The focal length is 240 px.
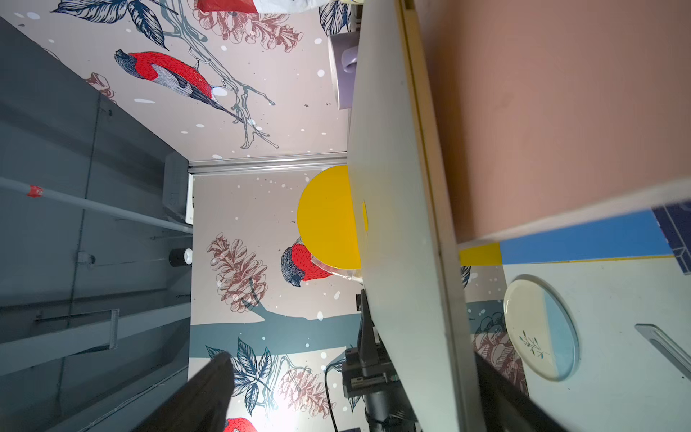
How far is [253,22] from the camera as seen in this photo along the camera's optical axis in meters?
0.40

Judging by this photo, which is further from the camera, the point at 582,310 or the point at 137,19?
the point at 582,310

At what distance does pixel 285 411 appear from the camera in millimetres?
681

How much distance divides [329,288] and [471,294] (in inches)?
17.37

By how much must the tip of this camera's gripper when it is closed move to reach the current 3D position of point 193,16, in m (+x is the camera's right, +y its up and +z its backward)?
(-0.242, 0.340, -0.285)

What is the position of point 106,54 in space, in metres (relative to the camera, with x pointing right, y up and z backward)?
(-0.418, 0.258, -0.420)

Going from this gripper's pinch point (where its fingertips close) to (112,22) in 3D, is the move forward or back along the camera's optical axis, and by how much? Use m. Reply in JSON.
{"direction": "forward", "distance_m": 0.278}

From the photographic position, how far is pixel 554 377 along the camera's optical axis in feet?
1.77

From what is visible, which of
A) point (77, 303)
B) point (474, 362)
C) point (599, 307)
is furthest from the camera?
point (77, 303)

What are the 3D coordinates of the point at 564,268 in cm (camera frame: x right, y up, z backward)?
(45.5, -10.8, -50.7)

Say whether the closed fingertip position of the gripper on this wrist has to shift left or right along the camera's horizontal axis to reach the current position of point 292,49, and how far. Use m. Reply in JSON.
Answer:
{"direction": "left", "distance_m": 0.102}

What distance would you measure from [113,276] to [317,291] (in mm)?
2485

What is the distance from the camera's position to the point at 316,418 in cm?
67.9

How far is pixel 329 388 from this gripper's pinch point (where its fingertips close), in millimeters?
730

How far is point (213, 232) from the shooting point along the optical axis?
0.76 meters

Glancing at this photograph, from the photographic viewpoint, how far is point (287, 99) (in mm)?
567

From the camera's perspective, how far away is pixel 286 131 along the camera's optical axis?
67.6 centimetres

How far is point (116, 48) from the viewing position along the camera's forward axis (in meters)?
0.41

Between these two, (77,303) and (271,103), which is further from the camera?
(77,303)

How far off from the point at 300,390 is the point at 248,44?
79.8 cm

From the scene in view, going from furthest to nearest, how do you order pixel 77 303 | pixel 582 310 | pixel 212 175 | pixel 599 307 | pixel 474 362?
pixel 77 303 → pixel 212 175 → pixel 582 310 → pixel 599 307 → pixel 474 362

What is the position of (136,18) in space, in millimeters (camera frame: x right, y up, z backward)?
(-325, 281, -374)

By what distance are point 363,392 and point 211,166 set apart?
0.75 m

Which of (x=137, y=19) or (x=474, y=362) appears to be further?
(x=137, y=19)

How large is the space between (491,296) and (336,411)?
55.9 centimetres

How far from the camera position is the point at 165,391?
218.2 centimetres

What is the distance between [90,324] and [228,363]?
2367 millimetres
